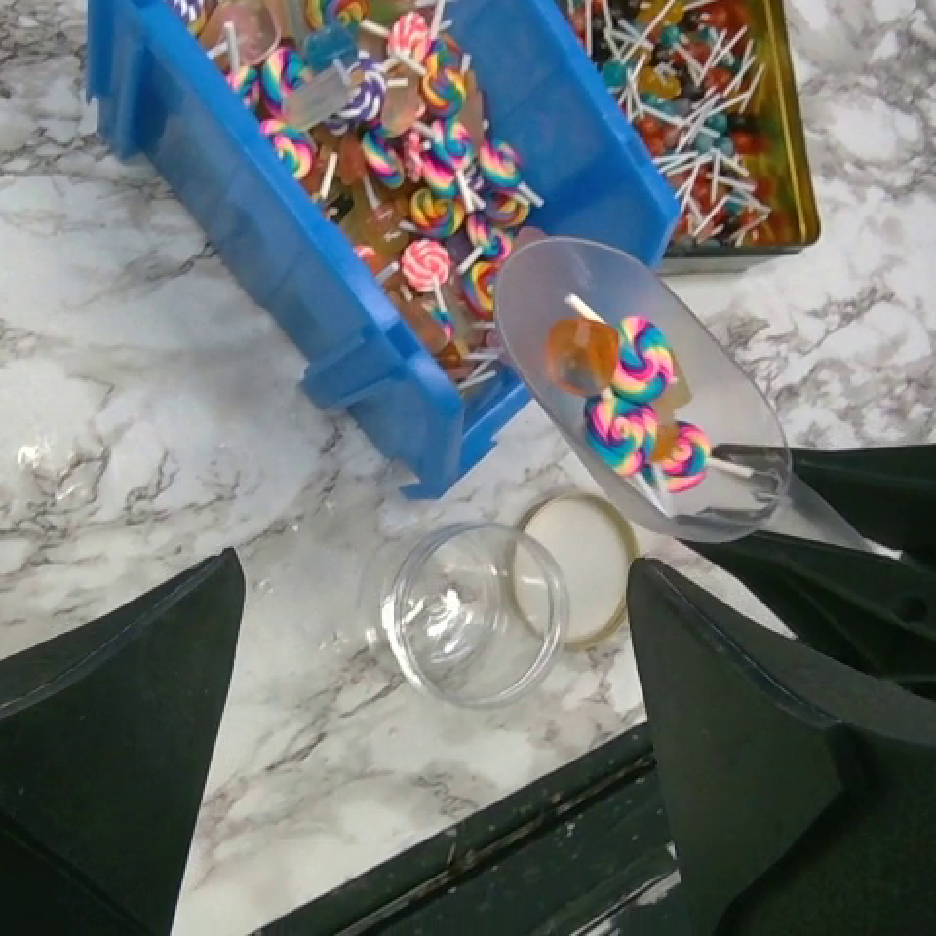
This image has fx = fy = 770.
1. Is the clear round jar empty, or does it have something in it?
The clear round jar is empty.
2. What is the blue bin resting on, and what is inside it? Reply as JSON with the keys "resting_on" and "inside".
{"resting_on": "marble-patterned surface", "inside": "colorful candies, including swirl lollipops"}
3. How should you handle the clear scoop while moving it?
Keep the scoop level and move it slowly so that nothing slides out.
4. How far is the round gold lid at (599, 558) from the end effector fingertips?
0.30 metres.
